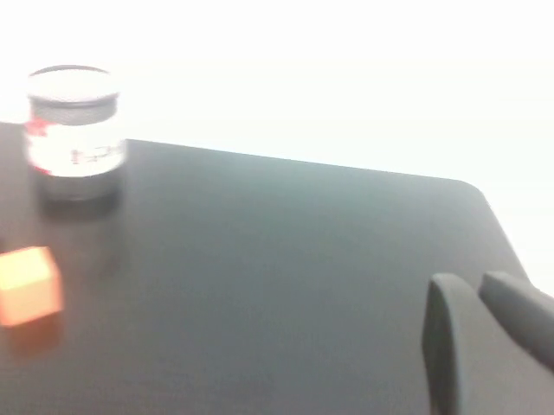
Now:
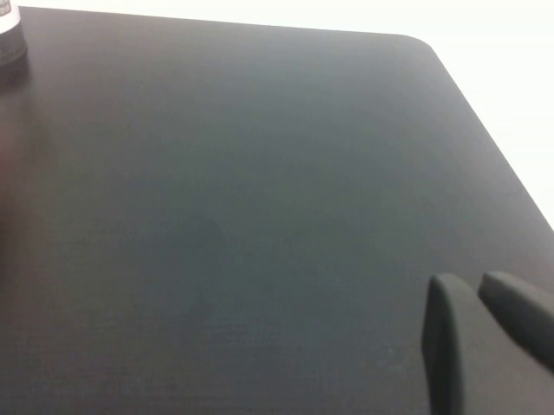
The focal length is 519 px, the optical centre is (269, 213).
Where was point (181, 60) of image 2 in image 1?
[220, 225]
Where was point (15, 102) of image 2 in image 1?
[74, 271]
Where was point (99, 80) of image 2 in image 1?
[148, 248]
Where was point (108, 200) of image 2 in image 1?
[150, 375]
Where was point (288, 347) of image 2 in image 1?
out of view
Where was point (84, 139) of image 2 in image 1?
[132, 310]
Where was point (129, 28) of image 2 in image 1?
[176, 193]
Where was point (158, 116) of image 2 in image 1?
[198, 284]
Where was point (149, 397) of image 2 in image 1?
out of view
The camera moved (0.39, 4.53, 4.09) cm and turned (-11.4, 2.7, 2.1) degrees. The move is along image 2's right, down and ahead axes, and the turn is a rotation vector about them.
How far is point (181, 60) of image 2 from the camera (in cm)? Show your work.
In image 1: (220, 225)
Lens distortion: small
Corrected for the turn = (220, 225) rotated by (11.4, -2.7, -2.1) degrees = (193, 123)
Parallax in y = 123 − 60 = 63 px
Pixels from centre = 123 − 213 = -90 px
Depth = (focal length × move down − pixels from centre × move ahead) / parallax = (519 × 4.53 − (-90) × 4.09) / 63 = (2351.07 − (-368.1)) / 63 = 2719.17 / 63 = 43.2 cm
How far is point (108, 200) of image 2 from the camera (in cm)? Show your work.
In image 1: (150, 375)
Lens distortion: small
Corrected for the turn = (150, 375) rotated by (11.4, -2.7, -2.1) degrees = (133, 273)
Parallax in y = 273 − 200 = 73 px
Pixels from centre = 273 − 213 = 60 px
Depth = (focal length × move down − pixels from centre × move ahead) / parallax = (519 × 4.53 − 60 × 4.09) / 73 = (2351.07 − 245.4) / 73 = 2105.67 / 73 = 28.8 cm
